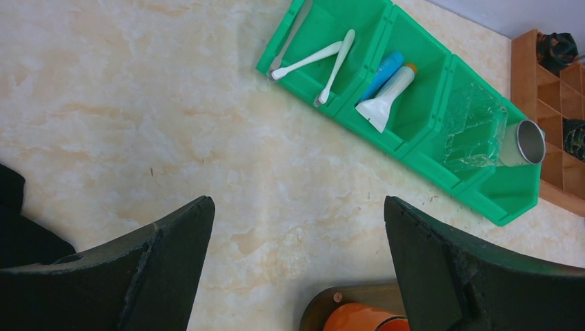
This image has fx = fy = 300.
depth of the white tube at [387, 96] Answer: 0.414 m
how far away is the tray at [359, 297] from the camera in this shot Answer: 0.373 m
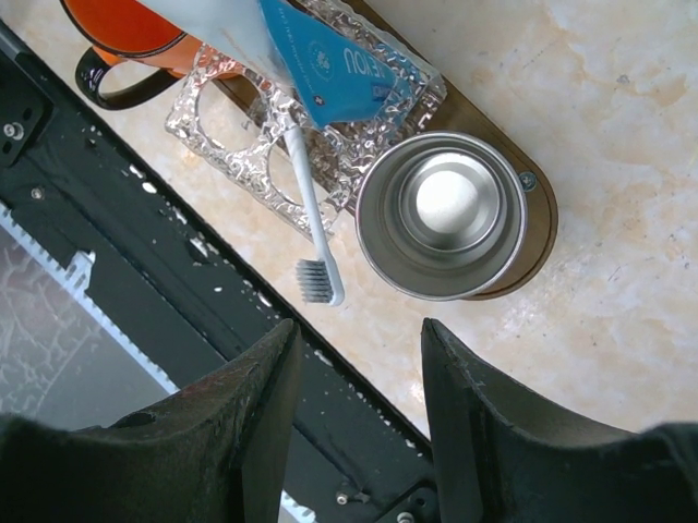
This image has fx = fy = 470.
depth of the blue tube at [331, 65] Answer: 0.168 m
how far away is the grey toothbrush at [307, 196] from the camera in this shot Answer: 0.218 m
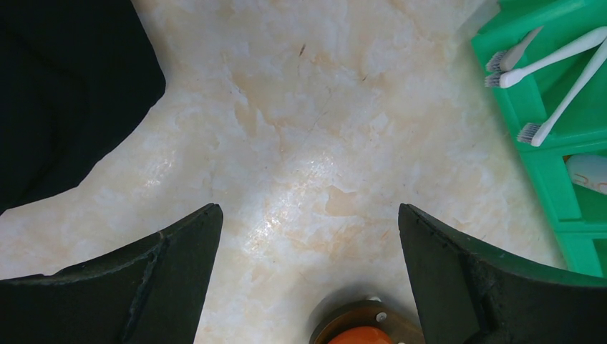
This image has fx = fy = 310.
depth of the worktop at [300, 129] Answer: 0.250 m
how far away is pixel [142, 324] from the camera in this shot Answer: 0.080 m
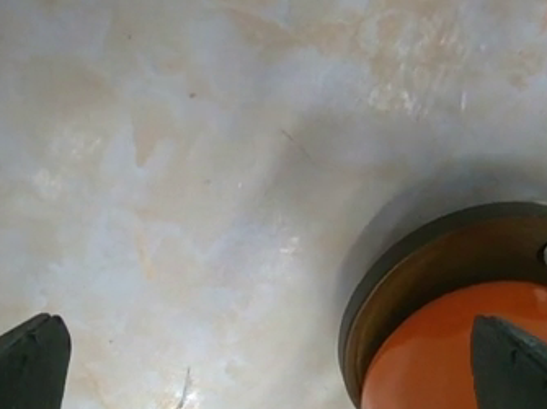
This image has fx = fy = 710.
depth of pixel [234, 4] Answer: 0.202 m
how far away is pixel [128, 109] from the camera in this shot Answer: 0.213 m
